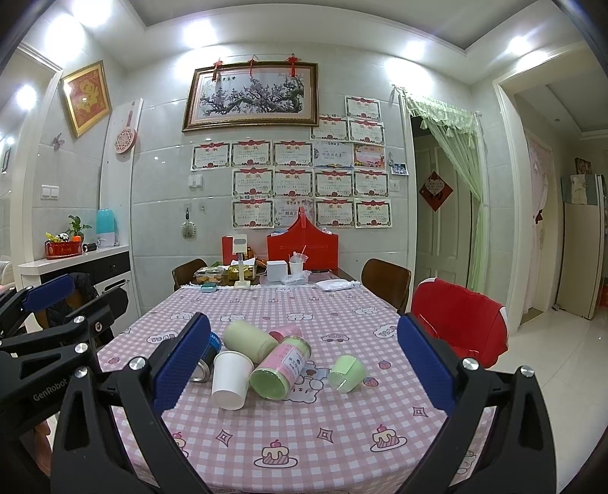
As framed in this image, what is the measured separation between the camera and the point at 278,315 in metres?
0.710

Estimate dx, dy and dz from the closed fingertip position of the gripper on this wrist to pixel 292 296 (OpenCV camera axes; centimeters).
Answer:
(-4.1, 15.3, 78.1)

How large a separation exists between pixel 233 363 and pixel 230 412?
0.088 meters

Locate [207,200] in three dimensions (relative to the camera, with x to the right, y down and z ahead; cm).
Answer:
(-63.4, -31.7, 146.0)

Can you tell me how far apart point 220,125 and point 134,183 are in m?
0.781

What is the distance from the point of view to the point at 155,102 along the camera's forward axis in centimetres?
131.0

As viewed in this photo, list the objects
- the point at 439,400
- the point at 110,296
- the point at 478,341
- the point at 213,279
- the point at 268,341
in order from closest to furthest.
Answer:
the point at 439,400, the point at 110,296, the point at 268,341, the point at 478,341, the point at 213,279

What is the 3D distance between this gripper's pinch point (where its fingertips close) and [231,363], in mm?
296

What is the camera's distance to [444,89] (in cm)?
153.9

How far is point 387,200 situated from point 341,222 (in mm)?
388

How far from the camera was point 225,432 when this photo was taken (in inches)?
9.80

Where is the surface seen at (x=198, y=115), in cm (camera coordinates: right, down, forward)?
(-74.0, -94.4, 136.6)

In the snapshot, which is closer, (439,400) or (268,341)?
(439,400)

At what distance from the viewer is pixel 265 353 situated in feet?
1.375

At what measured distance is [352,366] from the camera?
353 mm

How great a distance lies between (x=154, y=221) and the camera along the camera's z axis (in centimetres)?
142.9

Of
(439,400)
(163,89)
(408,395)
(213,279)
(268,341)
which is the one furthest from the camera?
(163,89)

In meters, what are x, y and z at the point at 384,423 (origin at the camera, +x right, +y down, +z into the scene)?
(0.124, 0.265, 0.264)

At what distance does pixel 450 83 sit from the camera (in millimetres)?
1541

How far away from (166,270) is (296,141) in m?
1.281

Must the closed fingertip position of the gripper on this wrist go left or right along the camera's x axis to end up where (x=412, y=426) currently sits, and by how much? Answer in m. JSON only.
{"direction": "right", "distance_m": 0.163}

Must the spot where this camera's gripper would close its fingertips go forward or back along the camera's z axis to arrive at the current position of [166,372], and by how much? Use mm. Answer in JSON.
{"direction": "back", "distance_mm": 63}

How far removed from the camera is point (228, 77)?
1.348 m

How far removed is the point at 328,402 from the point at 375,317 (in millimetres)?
391

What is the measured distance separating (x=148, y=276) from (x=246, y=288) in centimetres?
101.8

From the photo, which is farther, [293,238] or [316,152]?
[316,152]

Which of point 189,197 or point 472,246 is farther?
point 472,246
